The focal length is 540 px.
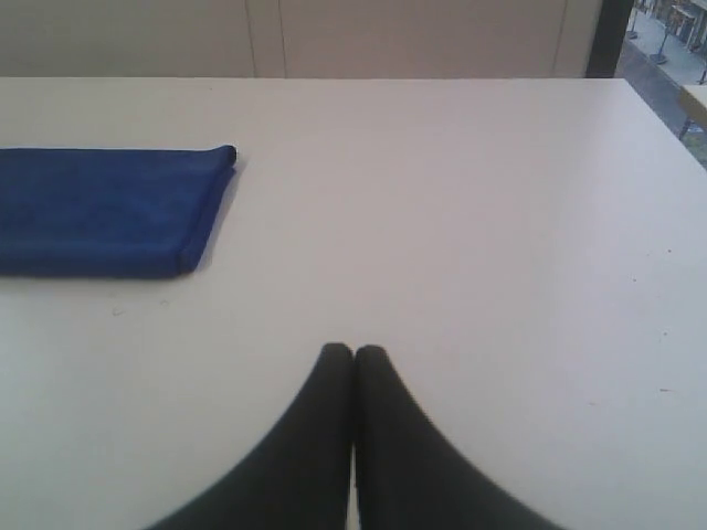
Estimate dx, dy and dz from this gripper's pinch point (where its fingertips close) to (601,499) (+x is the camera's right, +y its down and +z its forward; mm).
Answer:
(115, 86, 131)

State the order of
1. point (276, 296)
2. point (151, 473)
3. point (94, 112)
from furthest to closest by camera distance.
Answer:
1. point (94, 112)
2. point (276, 296)
3. point (151, 473)

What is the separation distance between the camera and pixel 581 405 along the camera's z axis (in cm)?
29.3

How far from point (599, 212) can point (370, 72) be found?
25.84 inches

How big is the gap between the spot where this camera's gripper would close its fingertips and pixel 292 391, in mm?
196

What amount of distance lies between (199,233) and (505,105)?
38.0 cm

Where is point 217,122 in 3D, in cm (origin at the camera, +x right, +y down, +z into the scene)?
(-14.9, -13.2, 60.4)

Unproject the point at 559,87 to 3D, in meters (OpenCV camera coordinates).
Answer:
(0.246, -0.183, 0.652)

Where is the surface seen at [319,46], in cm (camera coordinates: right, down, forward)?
(-5.8, -35.0, 98.3)

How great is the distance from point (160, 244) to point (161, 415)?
14.7 centimetres

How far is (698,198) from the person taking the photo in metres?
0.454

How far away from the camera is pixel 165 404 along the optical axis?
0.301 meters

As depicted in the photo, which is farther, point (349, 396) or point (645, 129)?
point (645, 129)

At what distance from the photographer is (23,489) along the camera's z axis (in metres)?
0.263

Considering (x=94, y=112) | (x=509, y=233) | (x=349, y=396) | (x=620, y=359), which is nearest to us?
(x=349, y=396)

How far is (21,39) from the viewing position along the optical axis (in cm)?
96.7

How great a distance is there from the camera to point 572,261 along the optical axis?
0.392 meters

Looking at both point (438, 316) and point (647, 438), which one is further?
point (438, 316)

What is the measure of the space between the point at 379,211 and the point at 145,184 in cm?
20.5

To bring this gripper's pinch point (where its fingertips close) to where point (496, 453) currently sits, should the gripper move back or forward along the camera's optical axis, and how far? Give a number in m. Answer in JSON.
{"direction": "forward", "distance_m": 0.152}

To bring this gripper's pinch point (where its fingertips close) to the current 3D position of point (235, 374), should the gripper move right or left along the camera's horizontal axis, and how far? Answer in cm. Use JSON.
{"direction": "left", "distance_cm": 6.7}

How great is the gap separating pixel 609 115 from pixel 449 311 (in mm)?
363

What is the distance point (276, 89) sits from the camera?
0.674 m

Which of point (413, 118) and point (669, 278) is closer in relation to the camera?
point (669, 278)

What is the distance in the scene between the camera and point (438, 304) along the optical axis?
1.178 ft

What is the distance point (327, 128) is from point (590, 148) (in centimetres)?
26.3

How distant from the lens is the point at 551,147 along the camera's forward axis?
1.746 feet
